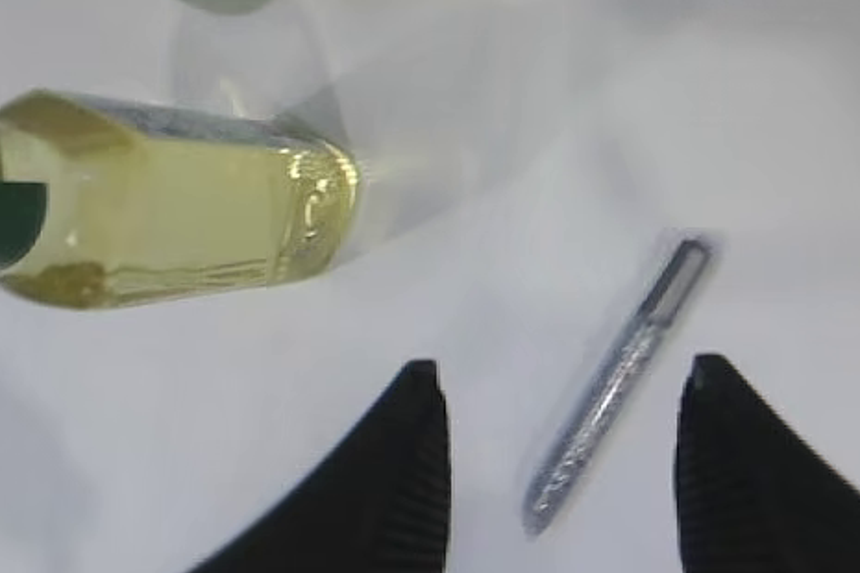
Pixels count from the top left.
Question: so is the glitter glue pen at <618, 383> left of the tool tip or what
Answer: no

Question: Identify whether the end effector should move up or down in the wrist image to point at the glitter glue pen at <618, 383>. Reply in plain English.
Answer: To point right at the glitter glue pen at <618, 383>, the image-frame shift for the gripper is down.

Question: How far does the TCP still need to travel forward to reach the level of the glitter glue pen at <618, 383>? Reply in plain English.
Answer: The axial distance from the jaws to the glitter glue pen at <618, 383> is 17.8 cm.

